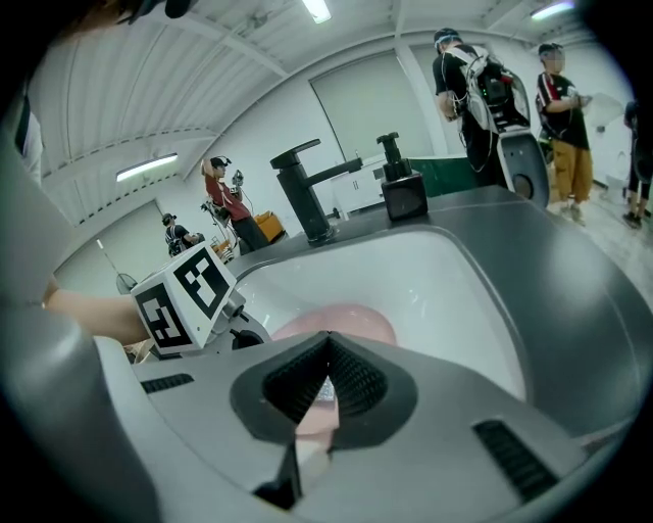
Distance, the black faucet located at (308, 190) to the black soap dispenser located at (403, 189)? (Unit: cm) roughly 16 cm
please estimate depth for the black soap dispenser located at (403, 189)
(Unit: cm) About 21 cm.
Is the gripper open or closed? The gripper looks nearly closed, with only a narrow gap between its ribbed fingers.
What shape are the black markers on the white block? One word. Square
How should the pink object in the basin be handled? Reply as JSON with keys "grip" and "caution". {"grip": "hold it gently by the edge", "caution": "it may be wet and slippery, so lift slowly and avoid knocking the basin"}
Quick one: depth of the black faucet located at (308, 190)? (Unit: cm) Close to 27 cm.
